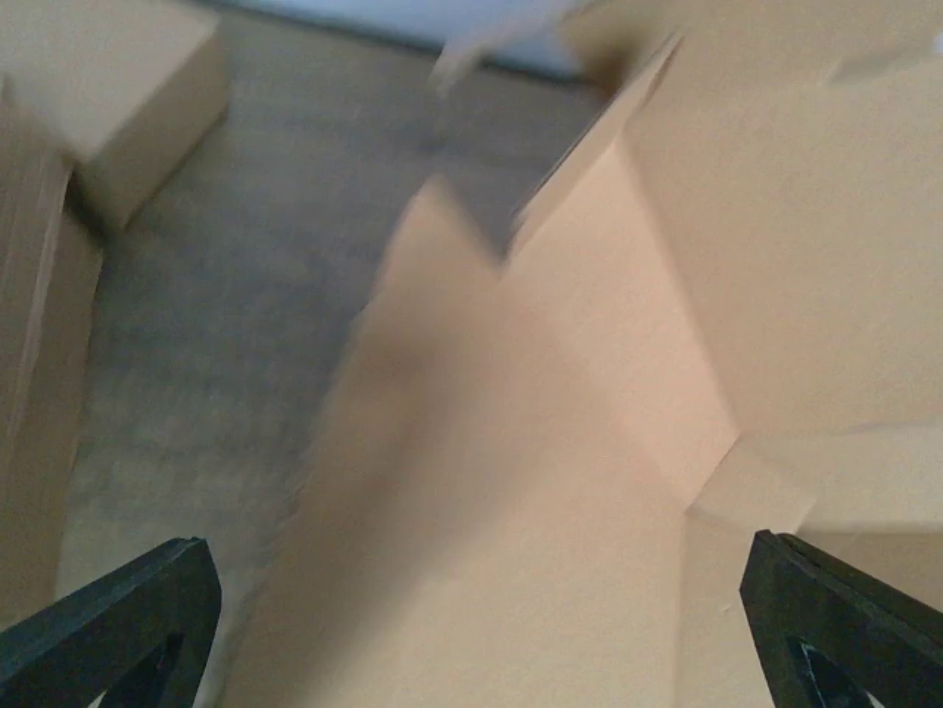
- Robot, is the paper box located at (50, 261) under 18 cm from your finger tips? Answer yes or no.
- No.
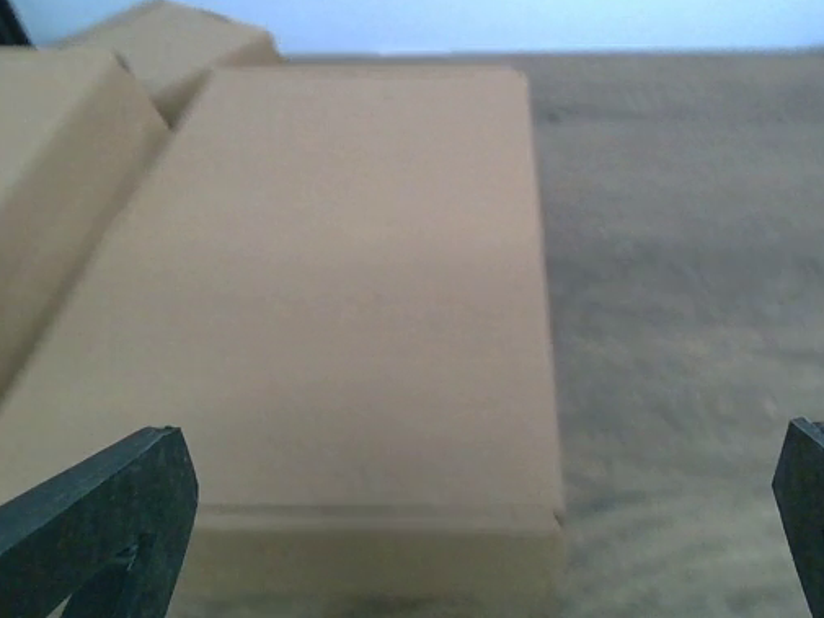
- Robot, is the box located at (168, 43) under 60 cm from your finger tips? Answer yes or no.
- Yes.
